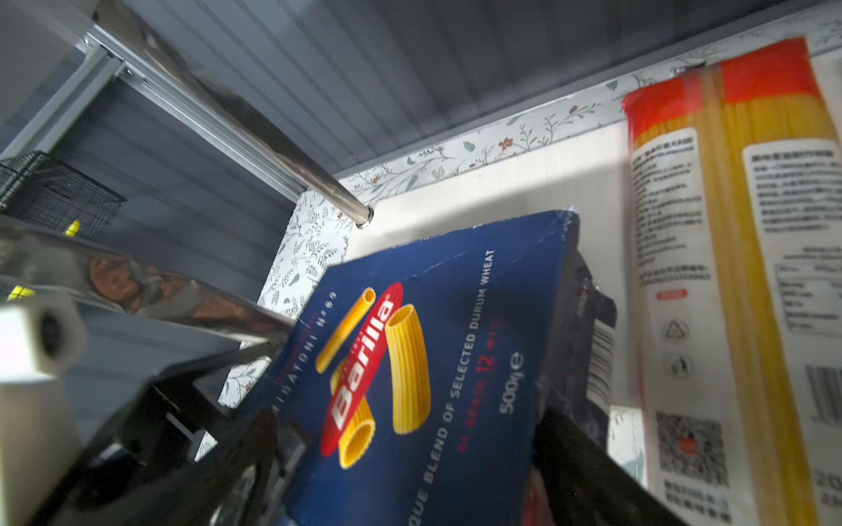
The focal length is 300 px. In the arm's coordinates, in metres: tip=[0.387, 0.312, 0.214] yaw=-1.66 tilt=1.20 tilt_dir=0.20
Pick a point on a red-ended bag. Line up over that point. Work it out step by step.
Red-ended bag: at (729, 228)
Spot straight below the gripper: (422, 429)
Error right in the image ≈ 0.130 m
Error up in the image ≈ 0.082 m
Image right, in the arm's axes = (cos(yaw), sin(yaw)) = (cos(-1.66), sin(-1.66)) = (-0.089, -0.996)
Image up, in the arm's axes = (-sin(yaw), cos(yaw)) = (0.996, -0.089)
Move = error right × image right + error up × image up = 0.130 × (-0.089, -0.996) + 0.082 × (0.996, -0.089) = (0.070, -0.137) m
Target = tip + move = (0.387, 0.312) + (0.070, -0.137) = (0.457, 0.175) m
Length of the move = √(0.070² + (-0.137)²) = 0.154 m
Lined up to begin with (within 0.02 m)? 0.154 ≥ 0.02, so no
